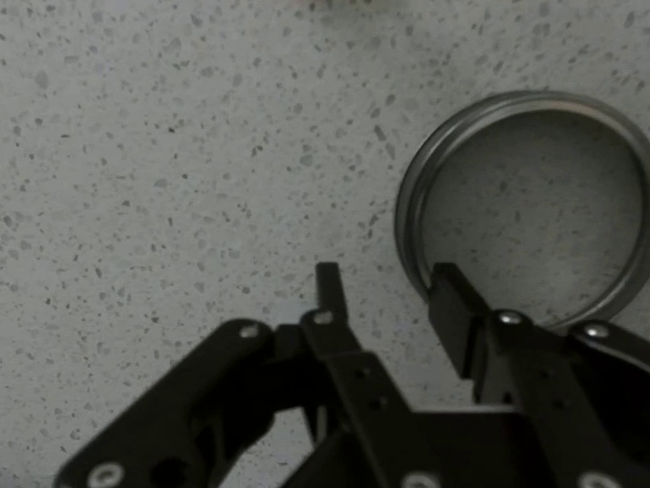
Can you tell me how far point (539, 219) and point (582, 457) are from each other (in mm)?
123

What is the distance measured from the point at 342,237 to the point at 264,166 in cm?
3.9

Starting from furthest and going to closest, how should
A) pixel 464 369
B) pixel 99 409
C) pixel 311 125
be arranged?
1. pixel 99 409
2. pixel 311 125
3. pixel 464 369

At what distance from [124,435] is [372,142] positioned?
0.127 meters

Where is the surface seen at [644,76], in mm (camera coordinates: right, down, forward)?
(107, -57, 176)

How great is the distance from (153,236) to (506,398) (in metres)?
0.134

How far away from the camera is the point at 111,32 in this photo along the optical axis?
0.168m

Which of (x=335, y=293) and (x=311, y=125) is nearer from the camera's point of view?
(x=335, y=293)

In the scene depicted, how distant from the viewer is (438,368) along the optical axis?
0.198m

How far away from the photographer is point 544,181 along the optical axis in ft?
0.599

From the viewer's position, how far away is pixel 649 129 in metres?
0.179

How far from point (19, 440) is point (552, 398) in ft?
0.685

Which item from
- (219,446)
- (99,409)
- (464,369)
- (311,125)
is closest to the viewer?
(219,446)

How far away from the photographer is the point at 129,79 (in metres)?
0.171

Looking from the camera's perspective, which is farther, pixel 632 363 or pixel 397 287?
pixel 397 287

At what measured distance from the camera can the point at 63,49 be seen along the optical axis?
0.553 ft

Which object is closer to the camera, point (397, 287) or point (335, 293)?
point (335, 293)

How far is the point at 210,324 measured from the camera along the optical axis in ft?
0.630

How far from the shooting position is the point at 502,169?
181 millimetres

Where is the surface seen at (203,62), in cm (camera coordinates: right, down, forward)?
(-4.2, -6.3, 17.1)

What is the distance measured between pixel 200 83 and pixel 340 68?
4.9 centimetres

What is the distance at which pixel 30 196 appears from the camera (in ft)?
0.589

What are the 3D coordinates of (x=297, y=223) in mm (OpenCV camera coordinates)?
(-10, -8, 184)
